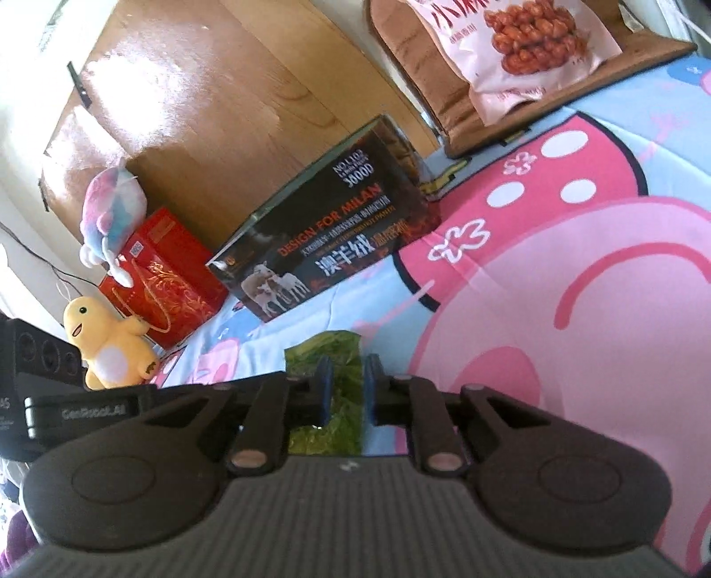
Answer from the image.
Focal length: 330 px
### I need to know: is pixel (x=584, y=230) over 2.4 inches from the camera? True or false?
True

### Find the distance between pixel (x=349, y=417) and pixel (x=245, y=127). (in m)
About 0.429 metres

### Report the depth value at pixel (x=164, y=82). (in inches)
About 15.0 inches

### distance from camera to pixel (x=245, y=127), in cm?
About 42.4 centimetres

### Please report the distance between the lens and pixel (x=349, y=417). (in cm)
About 13.6 centimetres

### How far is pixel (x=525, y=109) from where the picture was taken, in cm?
About 25.2 centimetres

